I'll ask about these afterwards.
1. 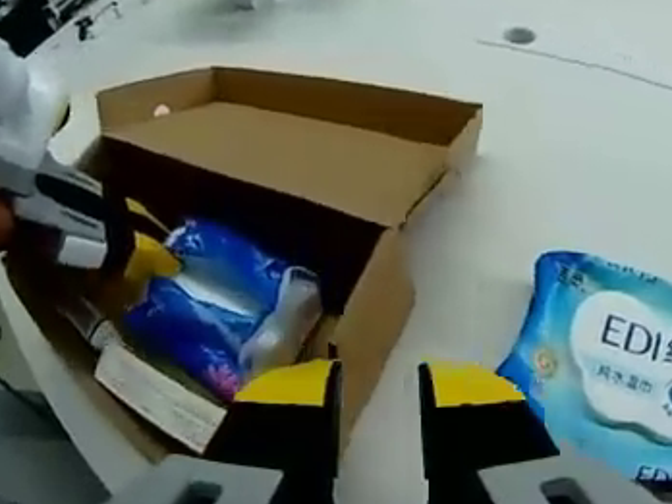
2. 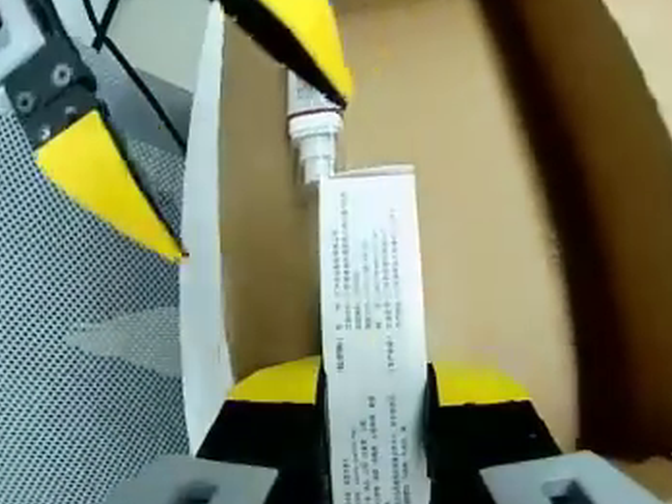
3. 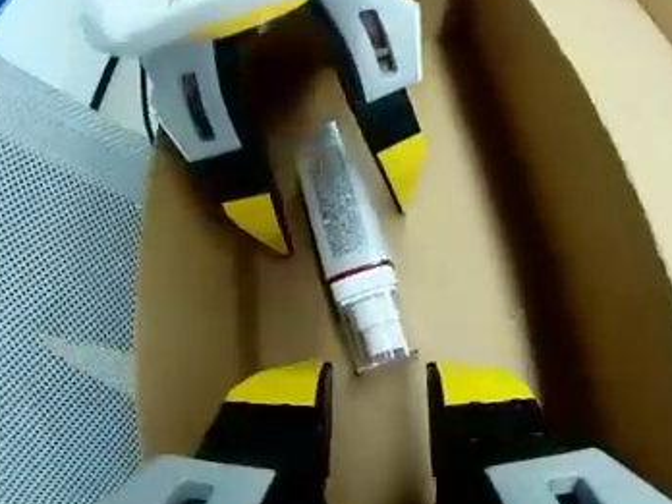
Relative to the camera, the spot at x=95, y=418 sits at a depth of 21.9 centimeters.
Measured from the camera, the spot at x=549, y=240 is 16.1 centimeters away.
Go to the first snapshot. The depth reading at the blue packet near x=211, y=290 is 25.2 centimeters.
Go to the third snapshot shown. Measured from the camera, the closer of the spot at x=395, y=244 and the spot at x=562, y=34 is the spot at x=562, y=34.
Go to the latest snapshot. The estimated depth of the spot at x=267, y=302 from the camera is 20.2 centimeters.
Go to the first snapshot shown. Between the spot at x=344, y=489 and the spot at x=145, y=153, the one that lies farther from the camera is the spot at x=145, y=153.
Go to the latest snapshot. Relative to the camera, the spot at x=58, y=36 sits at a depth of 123.4 centimeters.
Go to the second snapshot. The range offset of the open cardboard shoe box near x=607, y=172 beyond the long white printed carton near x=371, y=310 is 3.2 centimeters.
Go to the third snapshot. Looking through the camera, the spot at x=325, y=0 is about 11.2 centimeters away.
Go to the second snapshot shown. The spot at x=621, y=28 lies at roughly 10.5 centimeters from the camera.
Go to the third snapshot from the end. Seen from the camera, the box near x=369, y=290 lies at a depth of 18.2 centimeters.
